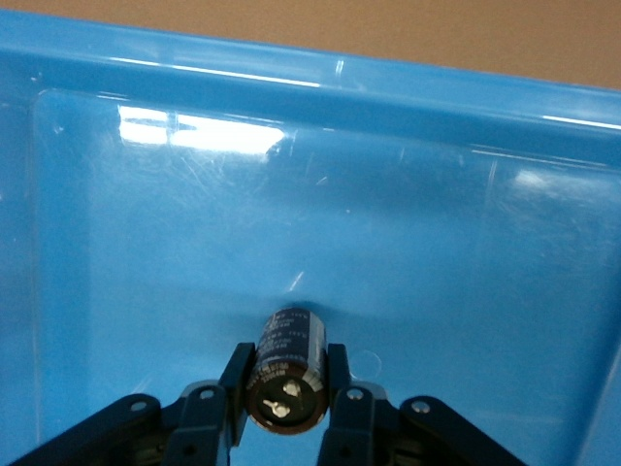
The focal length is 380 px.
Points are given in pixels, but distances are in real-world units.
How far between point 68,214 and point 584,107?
0.724ft

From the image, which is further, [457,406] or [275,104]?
[457,406]

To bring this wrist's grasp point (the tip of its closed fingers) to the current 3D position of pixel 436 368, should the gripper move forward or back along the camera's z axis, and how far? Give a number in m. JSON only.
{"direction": "forward", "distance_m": 0.019}

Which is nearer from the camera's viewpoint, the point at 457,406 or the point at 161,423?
the point at 161,423

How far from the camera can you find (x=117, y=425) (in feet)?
0.330

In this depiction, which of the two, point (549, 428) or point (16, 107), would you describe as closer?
point (16, 107)

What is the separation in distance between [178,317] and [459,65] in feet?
0.568

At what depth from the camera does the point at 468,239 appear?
0.168 m

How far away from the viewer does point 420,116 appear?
13.9 centimetres

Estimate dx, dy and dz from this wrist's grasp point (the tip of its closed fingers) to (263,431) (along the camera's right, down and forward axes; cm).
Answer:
(-1.6, 4.0, 3.2)

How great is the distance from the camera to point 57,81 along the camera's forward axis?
158 mm

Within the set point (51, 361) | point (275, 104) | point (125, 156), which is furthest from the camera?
point (51, 361)

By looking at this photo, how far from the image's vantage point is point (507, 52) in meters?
0.152

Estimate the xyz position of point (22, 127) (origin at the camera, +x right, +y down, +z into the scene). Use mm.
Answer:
(-132, -50, 170)

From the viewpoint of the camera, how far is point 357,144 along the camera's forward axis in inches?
6.42

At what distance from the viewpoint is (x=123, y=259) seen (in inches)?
7.23

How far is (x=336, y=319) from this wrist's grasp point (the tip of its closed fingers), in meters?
0.035

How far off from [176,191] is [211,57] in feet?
0.218

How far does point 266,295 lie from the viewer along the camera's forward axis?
7.16 inches

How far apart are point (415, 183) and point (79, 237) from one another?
0.533 ft

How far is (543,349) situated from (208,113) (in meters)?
0.190

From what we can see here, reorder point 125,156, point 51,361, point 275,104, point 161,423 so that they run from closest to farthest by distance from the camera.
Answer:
point 161,423 < point 275,104 < point 125,156 < point 51,361

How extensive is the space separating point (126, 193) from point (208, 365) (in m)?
0.094

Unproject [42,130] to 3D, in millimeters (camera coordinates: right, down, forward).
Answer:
(-126, -49, 172)

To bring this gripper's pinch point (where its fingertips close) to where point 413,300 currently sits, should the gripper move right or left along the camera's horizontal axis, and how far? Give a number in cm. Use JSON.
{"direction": "right", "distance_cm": 5.7}

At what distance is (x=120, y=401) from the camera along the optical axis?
112 millimetres

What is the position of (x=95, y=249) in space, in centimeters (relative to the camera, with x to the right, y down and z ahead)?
(-10.7, 0.6, 18.4)
